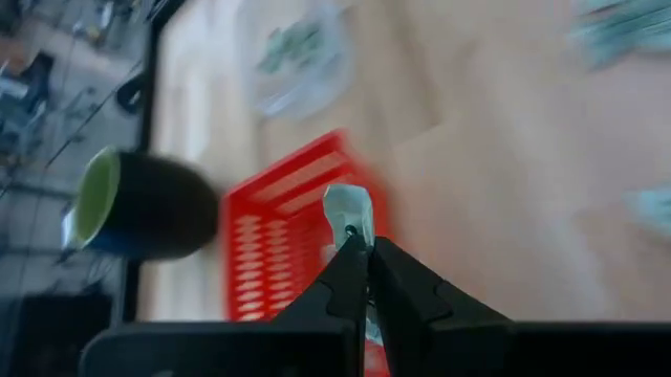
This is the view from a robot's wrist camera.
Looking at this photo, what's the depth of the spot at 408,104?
Somewhere near 24.2 cm.
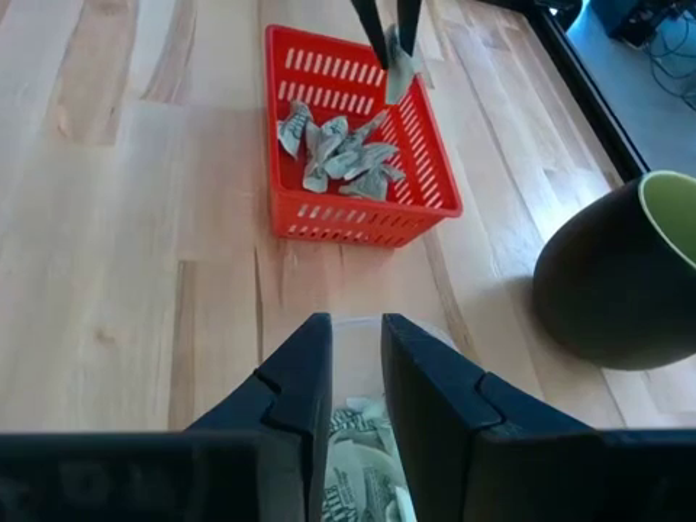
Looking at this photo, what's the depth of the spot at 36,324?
Somewhere near 21.7 cm.
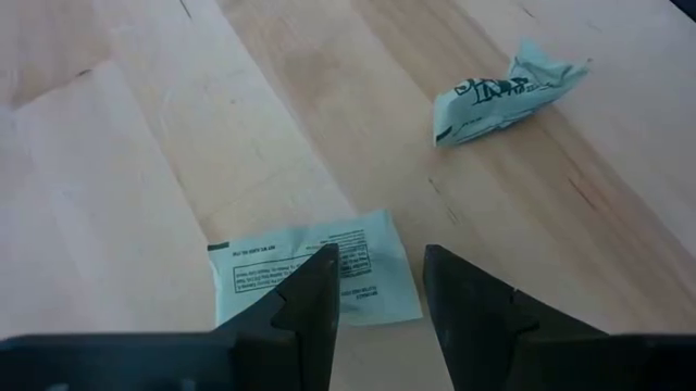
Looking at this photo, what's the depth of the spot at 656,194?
Somewhere near 11.1 cm.
